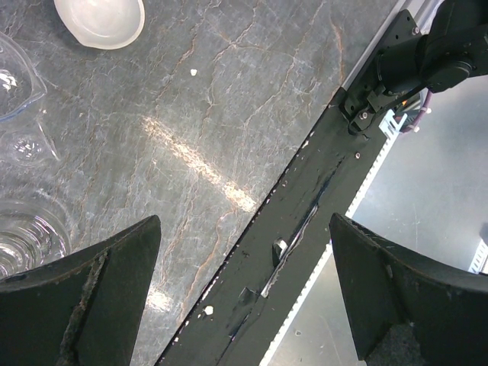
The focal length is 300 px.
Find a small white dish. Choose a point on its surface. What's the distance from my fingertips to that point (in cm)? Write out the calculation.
Where the fingertips would meet: at (244, 221), depth ≈ 14.9 cm
Small white dish: at (105, 24), depth ≈ 24.6 cm
Forward = object depth − fingertip depth = 24.6 − 14.9 = 9.7 cm
Right of the fingertips ≈ -11.7 cm
Down from the fingertips ≈ -15.1 cm
Total distance = √(forward² + right² + down²) = √(9.7² + (-11.7)² + (-15.1)²) = 21.4 cm
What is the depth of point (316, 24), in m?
0.370
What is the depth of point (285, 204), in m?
0.362
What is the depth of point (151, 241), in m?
0.135
